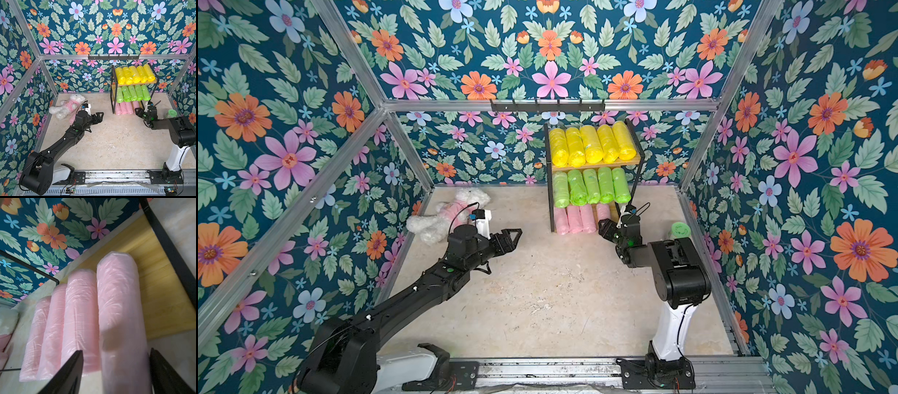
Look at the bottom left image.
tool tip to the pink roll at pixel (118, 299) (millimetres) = 46
